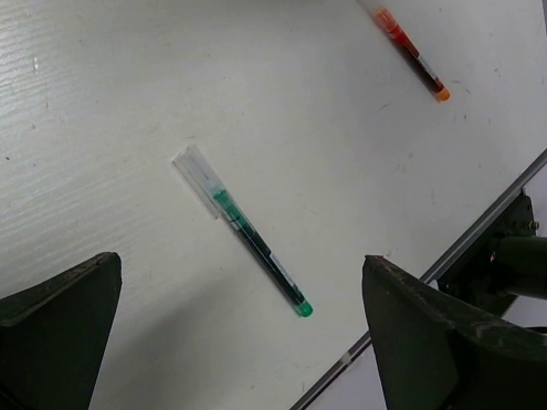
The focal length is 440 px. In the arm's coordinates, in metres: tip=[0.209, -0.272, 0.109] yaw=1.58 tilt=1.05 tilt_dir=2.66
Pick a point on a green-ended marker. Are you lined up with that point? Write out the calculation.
Green-ended marker: at (190, 161)
Where the gripper would land if it went straight down: (127, 245)
Error right in the image ≈ 0.034 m
Error up in the image ≈ 0.045 m
Image right, in the arm's axes = (cos(yaw), sin(yaw)) = (cos(1.58), sin(1.58)) = (-0.009, 1.000)
Image up, in the arm's axes = (-sin(yaw), cos(yaw)) = (-1.000, -0.009)
Move = error right · image right + error up · image up = 0.034 · (-0.009, 1.000) + 0.045 · (-1.000, -0.009) = (-0.045, 0.034) m
New position = tip + move = (0.209, -0.272) + (-0.045, 0.034) = (0.164, -0.238) m
Distance to move = √((-0.045)² + 0.034²) = 0.056 m
Lined up (within 0.02 m)? 0.056 ≥ 0.02, so no
